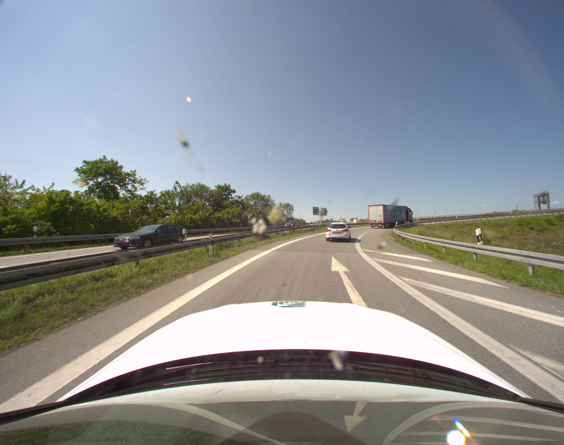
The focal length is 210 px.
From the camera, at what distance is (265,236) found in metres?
17.9

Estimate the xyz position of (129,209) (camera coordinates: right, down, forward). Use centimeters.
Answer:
(-1393, -100, 1883)

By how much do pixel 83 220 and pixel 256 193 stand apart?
38.9 metres

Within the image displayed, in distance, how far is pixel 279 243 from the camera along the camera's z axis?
48.5 feet

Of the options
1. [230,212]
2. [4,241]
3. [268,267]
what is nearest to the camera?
[268,267]

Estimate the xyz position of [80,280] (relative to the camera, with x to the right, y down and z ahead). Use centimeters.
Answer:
(-508, 145, 523)

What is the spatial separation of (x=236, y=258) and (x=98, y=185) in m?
22.8

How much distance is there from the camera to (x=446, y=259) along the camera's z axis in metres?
8.30

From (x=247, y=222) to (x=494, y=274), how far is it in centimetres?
3388

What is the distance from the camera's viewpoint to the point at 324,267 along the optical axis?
23.5 ft

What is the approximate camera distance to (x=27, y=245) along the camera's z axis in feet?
42.5

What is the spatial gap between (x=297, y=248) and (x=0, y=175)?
2401 cm

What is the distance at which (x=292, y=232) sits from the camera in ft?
81.6

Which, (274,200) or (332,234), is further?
(274,200)

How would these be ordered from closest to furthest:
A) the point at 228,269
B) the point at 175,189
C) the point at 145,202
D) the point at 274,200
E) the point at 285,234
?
the point at 228,269 < the point at 285,234 < the point at 145,202 < the point at 175,189 < the point at 274,200

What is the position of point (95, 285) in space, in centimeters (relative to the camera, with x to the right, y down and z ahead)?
(-434, 144, 482)

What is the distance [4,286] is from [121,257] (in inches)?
90.7

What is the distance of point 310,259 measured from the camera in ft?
28.5

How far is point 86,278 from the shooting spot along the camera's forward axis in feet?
17.9

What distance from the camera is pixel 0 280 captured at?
3507 mm

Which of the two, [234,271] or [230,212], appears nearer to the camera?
[234,271]

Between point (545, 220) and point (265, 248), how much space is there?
6660 cm

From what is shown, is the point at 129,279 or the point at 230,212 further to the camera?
the point at 230,212
